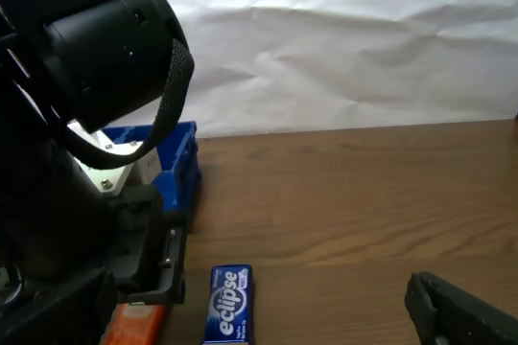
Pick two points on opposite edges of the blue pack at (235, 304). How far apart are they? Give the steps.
Physical span ≈ 3.6 cm
Endpoints: (208, 304), (251, 304)
Apparent span = 251 − 208 = 43 px
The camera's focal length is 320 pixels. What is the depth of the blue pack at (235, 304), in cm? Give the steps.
Distance = focal length × physical span ÷ apparent span = 320 × 3.6 ÷ 43 = 26.8 cm
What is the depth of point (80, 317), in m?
0.080
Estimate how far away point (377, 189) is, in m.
0.432
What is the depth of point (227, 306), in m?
0.257
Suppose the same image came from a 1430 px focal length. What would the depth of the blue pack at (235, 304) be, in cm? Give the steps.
Distance = focal length × physical span ÷ apparent span = 1430 × 3.6 ÷ 43 = 119.7 cm
